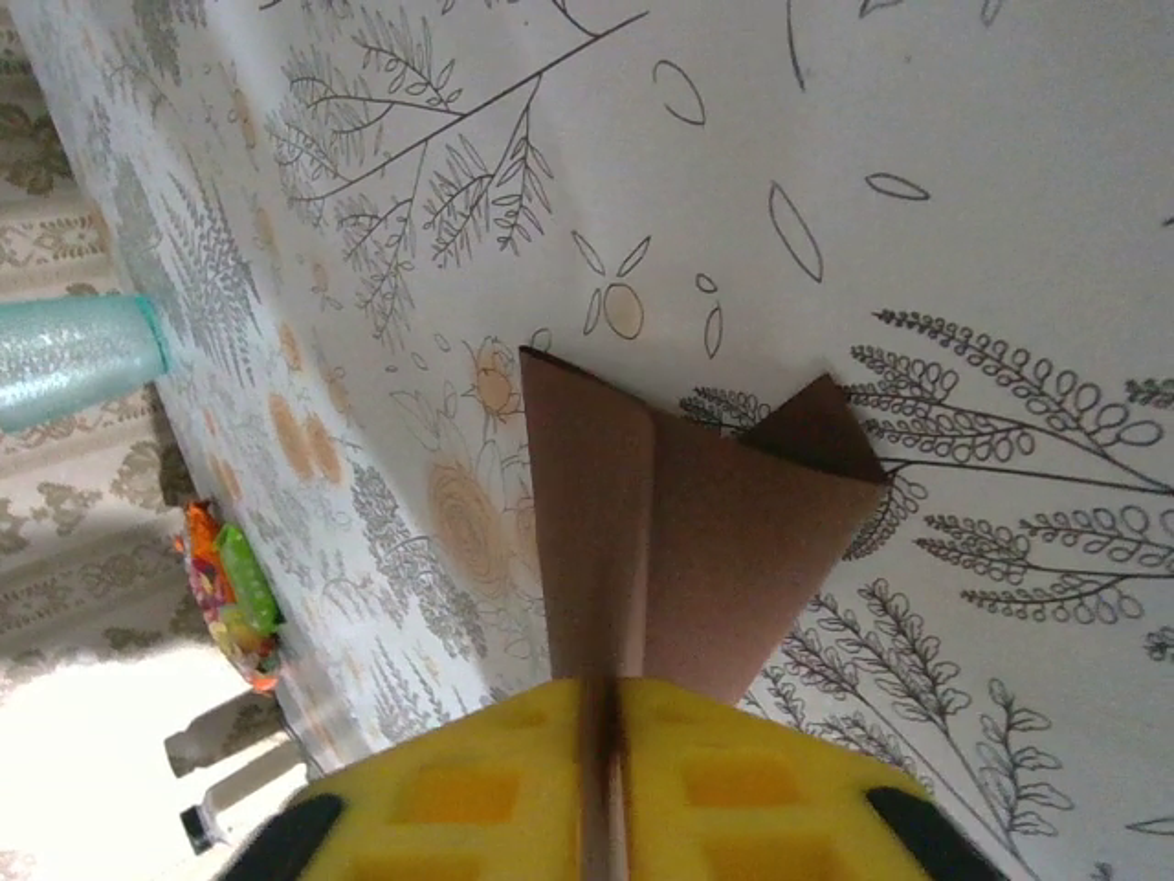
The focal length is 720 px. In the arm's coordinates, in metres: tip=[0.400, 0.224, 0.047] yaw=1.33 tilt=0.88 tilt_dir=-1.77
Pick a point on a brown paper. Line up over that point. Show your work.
Brown paper: pixel (690, 540)
Where the gripper would land: (755, 609)
Error right in the image ≈ -0.013 m
Error up in the image ≈ 0.006 m
Image right, in the arm's axes = (cos(yaw), sin(yaw)) = (cos(1.33), sin(1.33)) = (0.238, 0.971)
Image up, in the arm's axes = (-sin(yaw), cos(yaw)) = (-0.971, 0.238)
Move = error right × image right + error up × image up = -0.013 × (0.238, 0.971) + 0.006 × (-0.971, 0.238) = (-0.009, -0.011) m
Goal = tip + move = (0.400, 0.224) + (-0.009, -0.011) = (0.391, 0.213) m
Distance to move = √((-0.009)² + (-0.011)²) = 0.014 m
Already lined up (within 0.02 m)? 0.014 < 0.02, so yes
